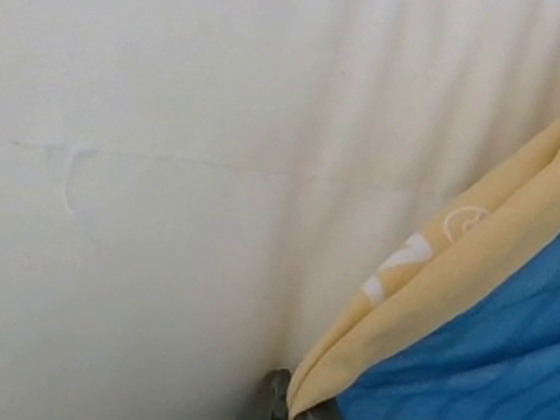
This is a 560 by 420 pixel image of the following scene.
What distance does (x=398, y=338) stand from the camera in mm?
126

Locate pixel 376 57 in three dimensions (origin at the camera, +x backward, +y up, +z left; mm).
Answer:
(-155, 32, -21)

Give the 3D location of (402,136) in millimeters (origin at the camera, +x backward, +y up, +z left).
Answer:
(-156, 16, -27)

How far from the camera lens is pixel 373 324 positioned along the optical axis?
0.123 meters

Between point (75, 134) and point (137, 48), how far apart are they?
0.81 inches

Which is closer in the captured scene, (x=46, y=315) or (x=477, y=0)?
(x=46, y=315)

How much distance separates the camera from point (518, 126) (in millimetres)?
162

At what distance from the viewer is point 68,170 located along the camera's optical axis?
0.140 meters

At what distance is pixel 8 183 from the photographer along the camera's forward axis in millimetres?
137

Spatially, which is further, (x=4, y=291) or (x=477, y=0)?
(x=477, y=0)

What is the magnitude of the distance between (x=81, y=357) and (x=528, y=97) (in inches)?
4.40

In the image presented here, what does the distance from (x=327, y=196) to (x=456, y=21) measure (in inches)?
1.91

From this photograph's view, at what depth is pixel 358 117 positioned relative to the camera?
154 millimetres

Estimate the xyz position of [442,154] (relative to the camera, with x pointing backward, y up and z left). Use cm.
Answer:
(-15.8, 1.2, -3.6)

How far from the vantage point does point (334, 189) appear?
0.154 meters

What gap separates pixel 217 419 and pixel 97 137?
63 millimetres

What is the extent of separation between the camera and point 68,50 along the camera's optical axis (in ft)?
0.466

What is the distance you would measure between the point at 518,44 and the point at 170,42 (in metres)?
0.077

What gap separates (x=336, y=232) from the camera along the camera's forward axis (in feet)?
0.503

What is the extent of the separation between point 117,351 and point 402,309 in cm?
5.7
